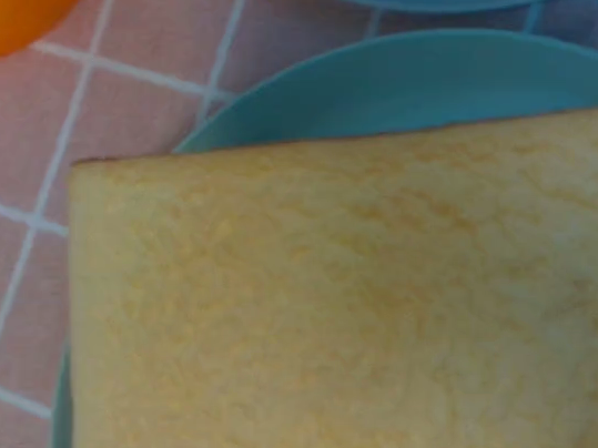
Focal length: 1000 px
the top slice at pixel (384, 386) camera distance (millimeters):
124
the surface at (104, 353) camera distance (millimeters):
142
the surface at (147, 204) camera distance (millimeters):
141
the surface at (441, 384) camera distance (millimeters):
121
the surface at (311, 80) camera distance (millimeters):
282
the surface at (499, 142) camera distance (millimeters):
120
